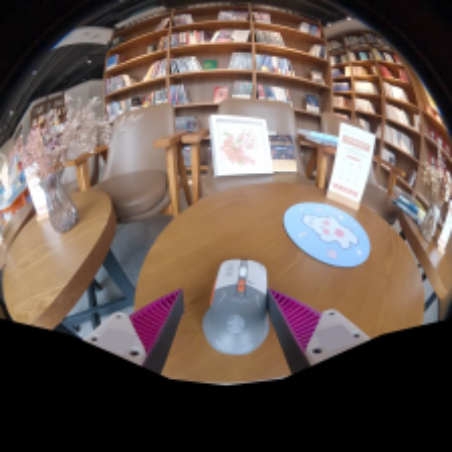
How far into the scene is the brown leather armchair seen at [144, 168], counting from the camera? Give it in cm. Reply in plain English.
Somewhere near 92.0 centimeters.
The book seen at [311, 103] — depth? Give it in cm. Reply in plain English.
144.5 centimeters, roughly.
